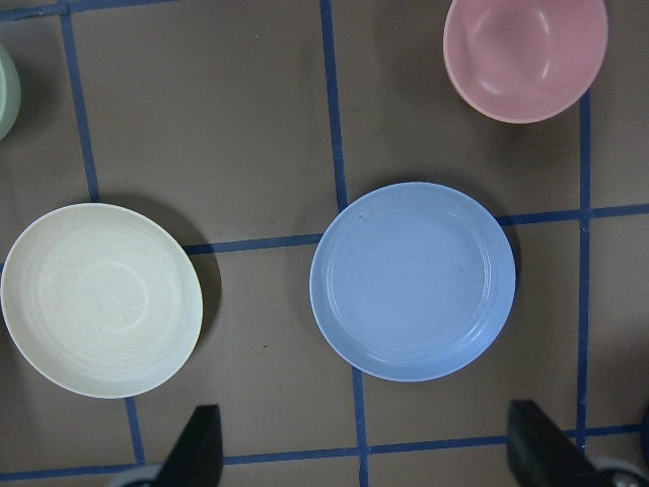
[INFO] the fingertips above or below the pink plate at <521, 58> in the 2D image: Below
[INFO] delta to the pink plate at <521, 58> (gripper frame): Right 169 mm, up 205 mm, forward 296 mm
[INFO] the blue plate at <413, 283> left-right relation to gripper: Right
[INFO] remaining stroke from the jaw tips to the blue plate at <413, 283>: 322 mm
